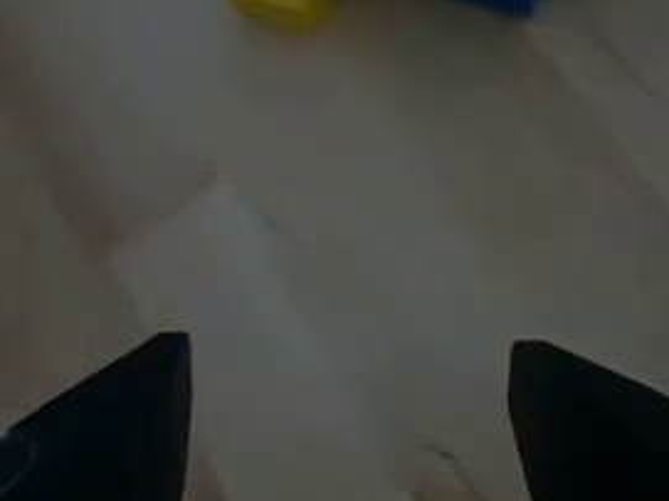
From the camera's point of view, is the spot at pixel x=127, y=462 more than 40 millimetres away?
Yes.
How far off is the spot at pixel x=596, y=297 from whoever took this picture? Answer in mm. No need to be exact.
201
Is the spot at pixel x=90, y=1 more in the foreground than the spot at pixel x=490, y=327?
No.
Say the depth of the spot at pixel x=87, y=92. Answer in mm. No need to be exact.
240
